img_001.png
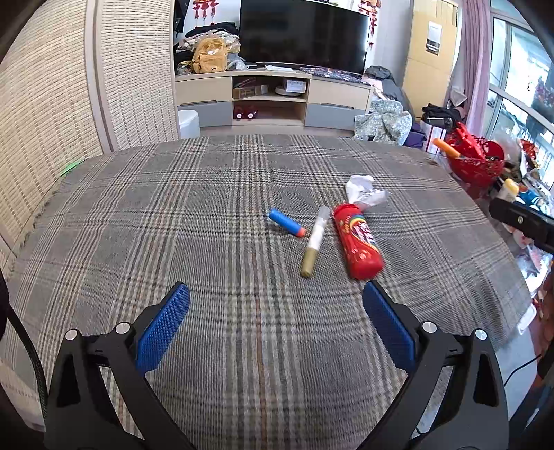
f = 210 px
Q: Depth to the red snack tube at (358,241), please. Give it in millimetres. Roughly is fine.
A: 207
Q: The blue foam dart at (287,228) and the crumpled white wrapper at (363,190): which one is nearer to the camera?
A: blue foam dart
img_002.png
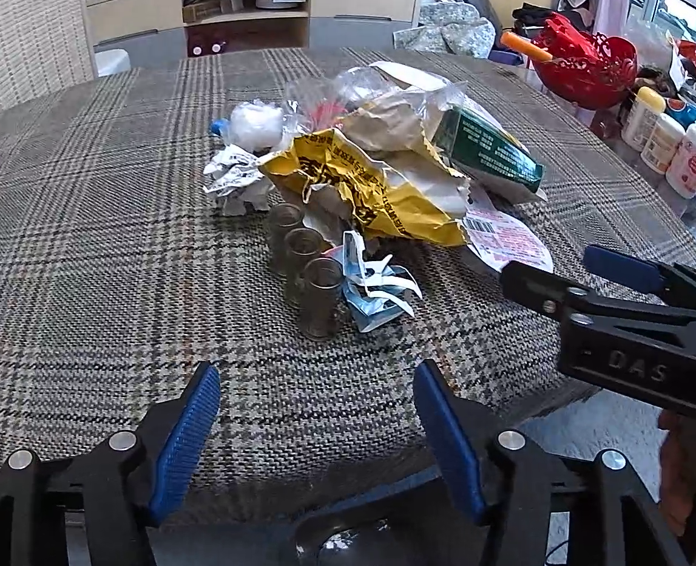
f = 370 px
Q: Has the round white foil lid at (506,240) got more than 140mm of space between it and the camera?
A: Yep
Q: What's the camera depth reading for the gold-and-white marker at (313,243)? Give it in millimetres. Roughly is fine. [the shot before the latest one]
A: 222
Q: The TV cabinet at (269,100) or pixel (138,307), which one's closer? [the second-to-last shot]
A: pixel (138,307)
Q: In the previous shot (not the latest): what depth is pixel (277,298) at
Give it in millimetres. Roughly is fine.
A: 186
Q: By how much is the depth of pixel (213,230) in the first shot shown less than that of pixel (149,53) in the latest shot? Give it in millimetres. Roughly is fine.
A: 872
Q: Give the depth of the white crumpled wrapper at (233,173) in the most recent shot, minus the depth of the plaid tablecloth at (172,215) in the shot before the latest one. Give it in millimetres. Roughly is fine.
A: -57
